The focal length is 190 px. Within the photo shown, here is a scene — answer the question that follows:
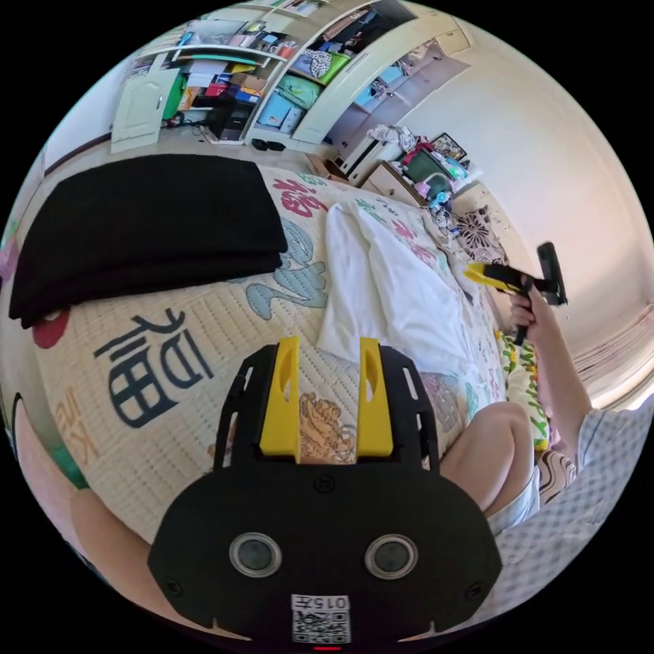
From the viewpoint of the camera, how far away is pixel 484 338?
645 millimetres

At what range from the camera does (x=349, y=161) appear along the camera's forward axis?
118.1 centimetres

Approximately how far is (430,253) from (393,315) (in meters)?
0.451

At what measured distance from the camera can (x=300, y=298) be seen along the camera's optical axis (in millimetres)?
191

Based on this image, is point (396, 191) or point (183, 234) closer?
point (183, 234)

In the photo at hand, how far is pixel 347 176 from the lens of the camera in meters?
1.259

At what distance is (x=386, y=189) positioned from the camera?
1.106 meters

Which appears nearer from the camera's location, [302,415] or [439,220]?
[302,415]

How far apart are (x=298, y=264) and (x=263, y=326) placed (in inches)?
3.63

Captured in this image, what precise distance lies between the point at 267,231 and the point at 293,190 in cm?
17.3

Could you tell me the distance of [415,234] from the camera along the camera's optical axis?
55.5 centimetres

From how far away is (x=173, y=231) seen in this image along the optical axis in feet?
0.342

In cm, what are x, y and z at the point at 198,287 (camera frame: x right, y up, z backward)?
(-10.8, 3.8, -13.4)

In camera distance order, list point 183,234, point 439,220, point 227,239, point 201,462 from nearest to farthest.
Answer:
point 201,462
point 183,234
point 227,239
point 439,220

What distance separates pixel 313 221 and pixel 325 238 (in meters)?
0.037

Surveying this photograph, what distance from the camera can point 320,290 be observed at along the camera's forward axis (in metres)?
0.210

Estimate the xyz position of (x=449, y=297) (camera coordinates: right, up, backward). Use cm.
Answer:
(35.0, 10.2, -48.0)

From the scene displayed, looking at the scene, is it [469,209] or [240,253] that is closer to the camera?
[240,253]

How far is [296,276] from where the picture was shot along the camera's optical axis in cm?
20.0

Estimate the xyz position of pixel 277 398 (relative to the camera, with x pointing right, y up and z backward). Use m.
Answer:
(-0.022, -0.028, -0.077)

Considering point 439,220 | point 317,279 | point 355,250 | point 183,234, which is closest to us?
point 183,234

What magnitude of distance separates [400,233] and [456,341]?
1.037ft
